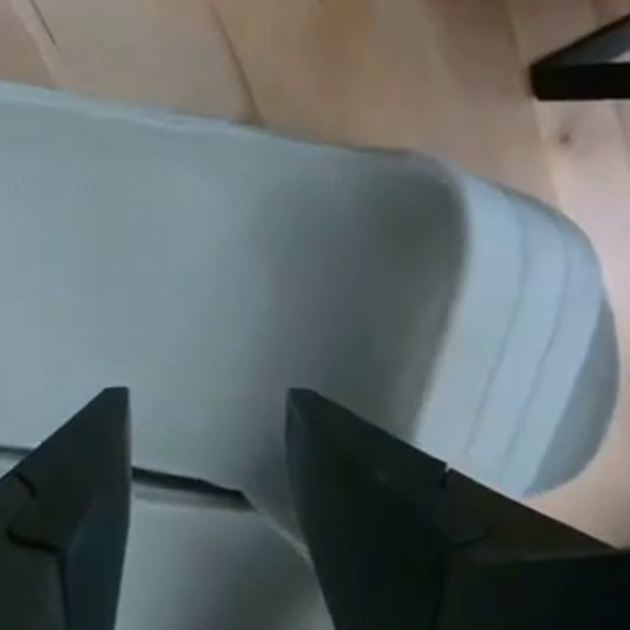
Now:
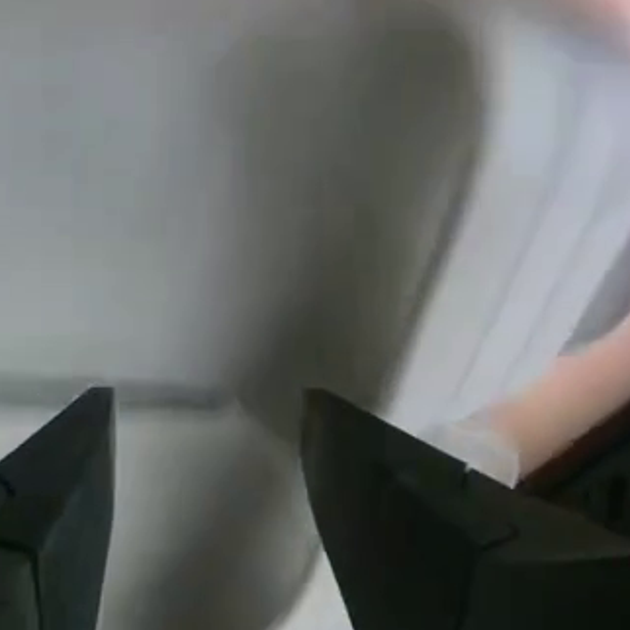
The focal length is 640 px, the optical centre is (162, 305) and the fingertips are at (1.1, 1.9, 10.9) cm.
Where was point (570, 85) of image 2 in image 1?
[527, 227]
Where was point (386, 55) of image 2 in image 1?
[387, 206]
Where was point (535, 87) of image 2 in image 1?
[501, 225]
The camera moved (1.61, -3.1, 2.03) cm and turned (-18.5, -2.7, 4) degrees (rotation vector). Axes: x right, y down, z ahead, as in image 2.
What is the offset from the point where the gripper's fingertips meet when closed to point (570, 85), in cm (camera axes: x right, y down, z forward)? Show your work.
Match in image 1: (527, 227)
Lens distortion: small
Without the rotation = (527, 227) rotated by (18.5, 2.7, -4) degrees = (596, -37)
Shift in y = -37 − 85 = -122 px
Pixels from centre = -37 − 305 = -342 px
Depth = (focal length × move down − pixels from centre × move ahead) ÷ shift = (640 × (-3.1) − (-342) × 2.03) ÷ (-122) = (-1984 − (-694.26)) ÷ (-122) = -1289.74 ÷ (-122) = 10.6 cm
Right of the camera ≈ 6.9 cm
Down from the camera ≈ -3.7 cm
Offset = (right, down, depth) − fingertips = (6.9, -3.7, 10.6) − (1.1, 1.9, 10.9) = (5.8, -5.6, -0.3) cm
If I closed now, would that point be between the fingertips? no
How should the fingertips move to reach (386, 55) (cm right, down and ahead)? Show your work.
Match in image 1: (387, 206)
Lens distortion: small
Without the rotation = (387, 206) rotated by (18.5, 2.7, -4) degrees = (434, -49)
Shift in y = -49 − 55 = -104 px
Pixels from centre = -49 − 305 = -354 px
Depth = (focal length × move down − pixels from centre × move ahead) ÷ shift = (640 × (-3.1) − (-354) × 2.03) ÷ (-104) = (-1984 − (-718.62)) ÷ (-104) = -1265.38 ÷ (-104) = 12.2 cm
Right of the camera = (x − centre x) × depth ÷ focal length = (386 − 162) × 12.2 ÷ 640 = 4.3 cm
Down from the camera = (y − centre y) × depth ÷ focal length = (55 − 305) × 12.2 ÷ 640 = -4.8 cm
Offset = (right, down, depth) − fingertips = (4.3, -4.8, 12.2) − (1.1, 1.9, 10.9) = (3.2, -6.7, 1.3) cm
If I closed now, would that point be between the fingertips? no
